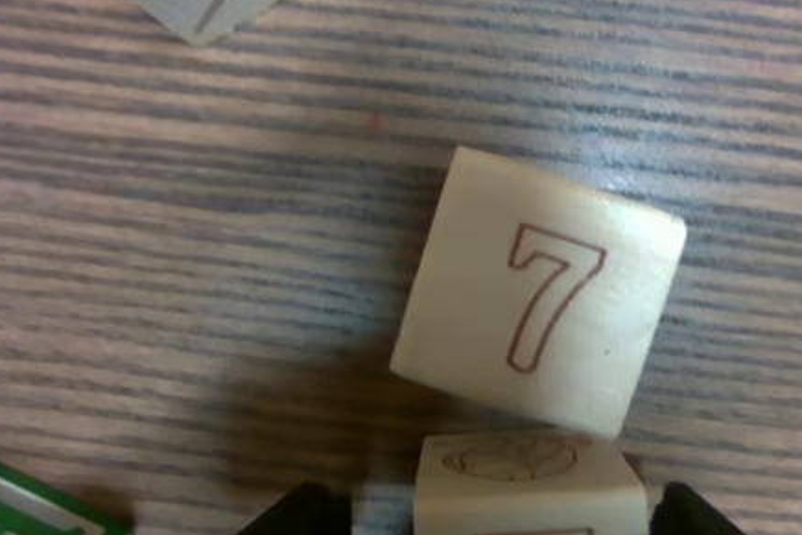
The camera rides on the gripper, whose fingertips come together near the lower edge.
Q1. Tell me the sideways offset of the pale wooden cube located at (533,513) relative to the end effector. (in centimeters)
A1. right: 0.8 cm

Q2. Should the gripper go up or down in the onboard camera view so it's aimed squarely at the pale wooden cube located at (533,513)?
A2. up

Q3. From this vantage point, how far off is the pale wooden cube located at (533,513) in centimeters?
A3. around 7.9 cm

